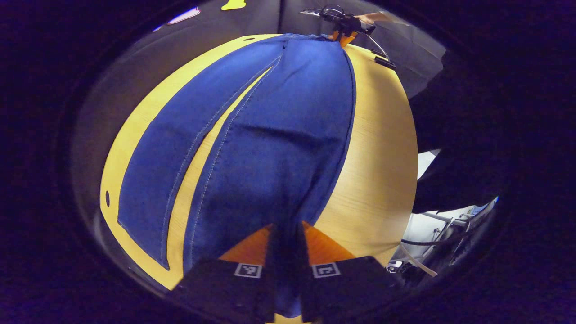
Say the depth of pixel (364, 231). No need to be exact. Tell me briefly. Close to 147 mm.
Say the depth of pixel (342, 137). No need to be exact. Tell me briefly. Close to 186 mm.
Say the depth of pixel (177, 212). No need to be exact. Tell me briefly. Close to 153 mm.
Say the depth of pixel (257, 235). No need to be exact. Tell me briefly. Close to 114 mm.
